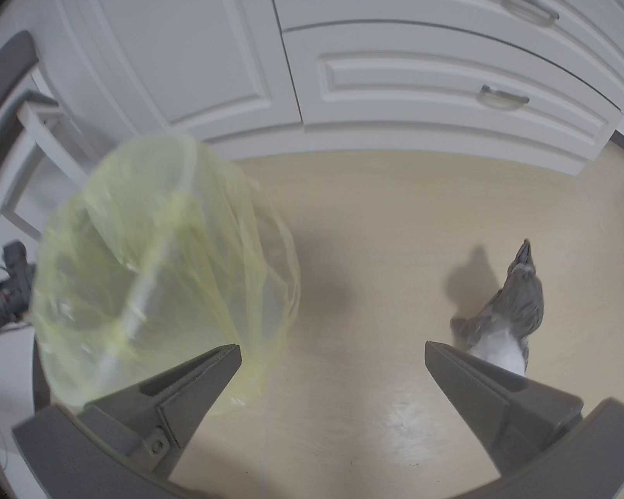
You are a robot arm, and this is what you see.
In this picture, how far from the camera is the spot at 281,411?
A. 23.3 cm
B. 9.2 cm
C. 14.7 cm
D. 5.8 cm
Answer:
A
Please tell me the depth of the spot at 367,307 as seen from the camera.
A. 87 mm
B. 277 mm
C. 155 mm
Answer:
B
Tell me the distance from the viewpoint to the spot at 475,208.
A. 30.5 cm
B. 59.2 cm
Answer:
A
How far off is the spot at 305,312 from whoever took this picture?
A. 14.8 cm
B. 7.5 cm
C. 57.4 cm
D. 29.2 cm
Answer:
D
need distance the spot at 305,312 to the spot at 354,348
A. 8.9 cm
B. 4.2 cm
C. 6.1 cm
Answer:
A
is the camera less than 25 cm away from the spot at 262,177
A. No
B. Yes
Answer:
A
